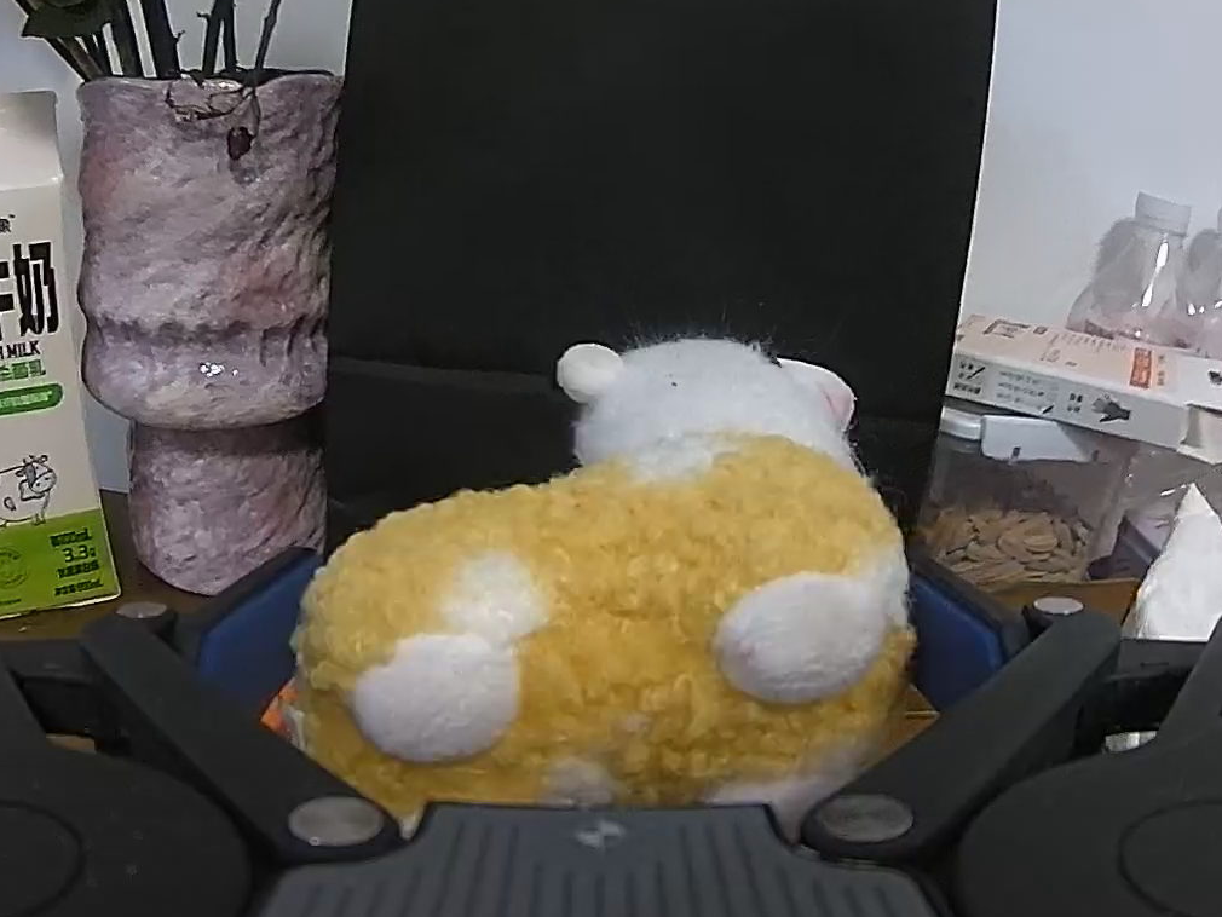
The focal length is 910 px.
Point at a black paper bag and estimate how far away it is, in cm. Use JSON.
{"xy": [623, 116], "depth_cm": 33.6}
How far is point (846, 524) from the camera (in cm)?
11.9
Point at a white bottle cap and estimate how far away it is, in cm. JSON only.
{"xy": [1162, 214], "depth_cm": 41.5}
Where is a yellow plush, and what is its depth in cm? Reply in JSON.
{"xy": [670, 624], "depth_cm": 11.0}
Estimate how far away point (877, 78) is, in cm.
32.0
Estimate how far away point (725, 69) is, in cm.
32.9
